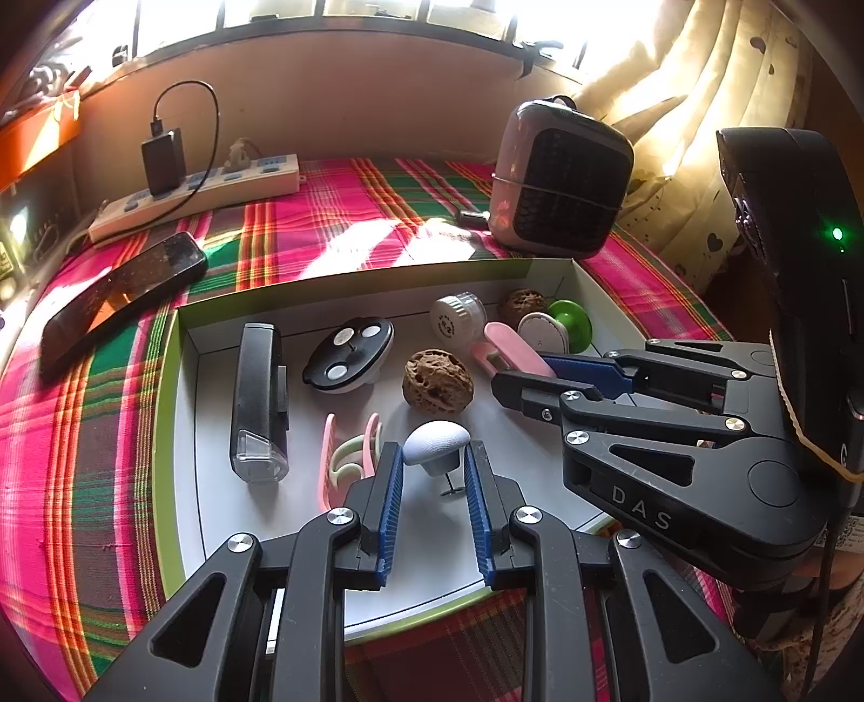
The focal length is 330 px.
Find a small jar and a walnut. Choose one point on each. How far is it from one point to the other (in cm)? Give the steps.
Small jar: pixel (456, 319), depth ≈ 16.3 cm
Walnut: pixel (437, 381), depth ≈ 13.6 cm
Difference in the image plane ≈ 3.1 cm
Depth difference = 16.3 - 13.6 = 2.7 cm
Total distance = √(difference in the image plane² + depth difference²) = √(3.1² + 2.7²) = 4.1 cm
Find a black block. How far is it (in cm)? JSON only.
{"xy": [256, 400], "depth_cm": 11.3}
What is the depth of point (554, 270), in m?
0.21
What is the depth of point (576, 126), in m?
0.18
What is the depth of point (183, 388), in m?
0.12
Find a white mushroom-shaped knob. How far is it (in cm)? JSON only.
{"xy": [434, 440], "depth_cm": 11.6}
